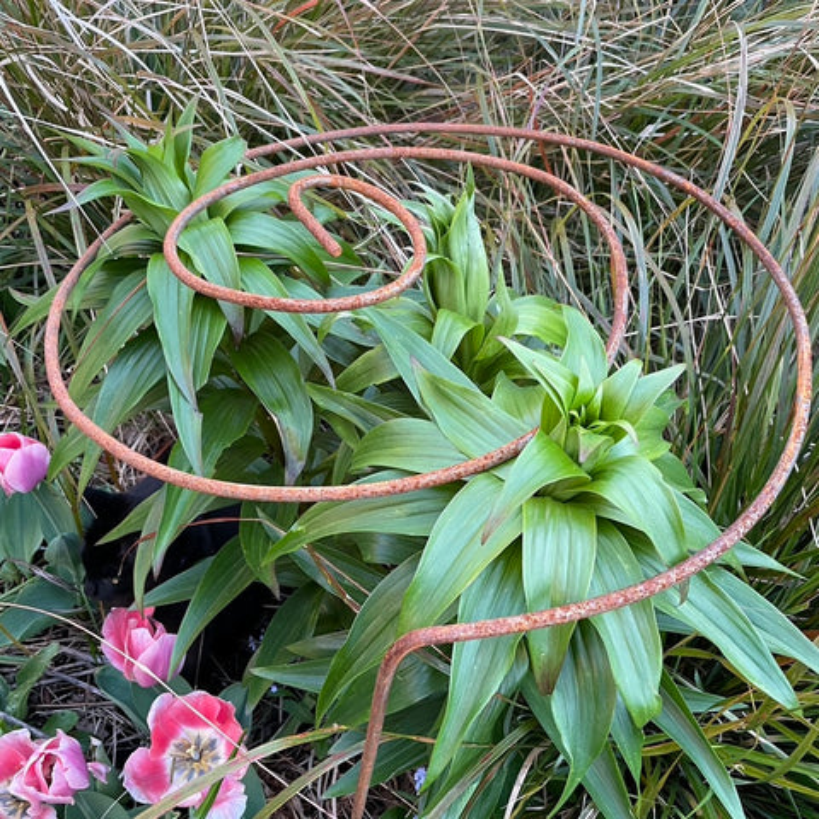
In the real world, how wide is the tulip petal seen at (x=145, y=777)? 3.7 centimetres
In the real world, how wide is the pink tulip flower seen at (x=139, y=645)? 4.6 centimetres
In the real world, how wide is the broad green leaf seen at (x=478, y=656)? 3.6 centimetres
